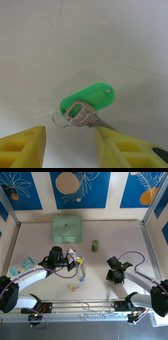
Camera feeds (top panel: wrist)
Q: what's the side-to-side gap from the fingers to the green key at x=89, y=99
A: Around 1.5 centimetres right.
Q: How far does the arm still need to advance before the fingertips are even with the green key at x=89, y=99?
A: Approx. 2.8 centimetres.
